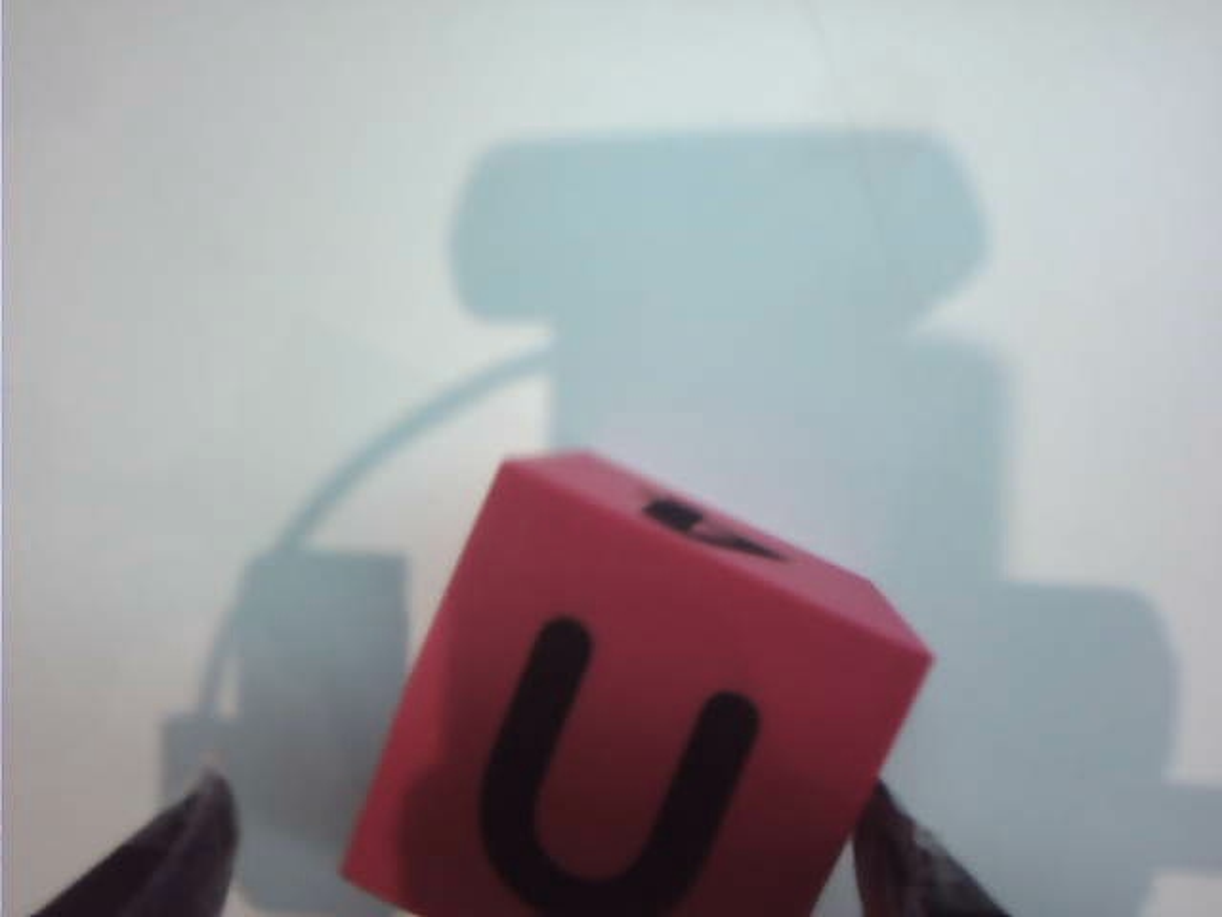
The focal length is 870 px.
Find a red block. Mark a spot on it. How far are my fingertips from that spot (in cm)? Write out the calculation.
Where the fingertips would meet: pixel (540, 794), depth ≈ 9.6 cm
Red block: pixel (655, 698), depth ≈ 9.1 cm
Forward = object depth - fingertip depth = 9.1 - 9.6 = -0.5 cm
Right of the fingertips ≈ 1.2 cm
Down from the fingertips ≈ -1.2 cm
Total distance = √(forward² + right² + down²) = √((-0.5)² + 1.2² + (-1.2)²) = 1.8 cm
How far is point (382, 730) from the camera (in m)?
0.15
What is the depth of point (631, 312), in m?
0.14
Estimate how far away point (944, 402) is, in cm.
13.5
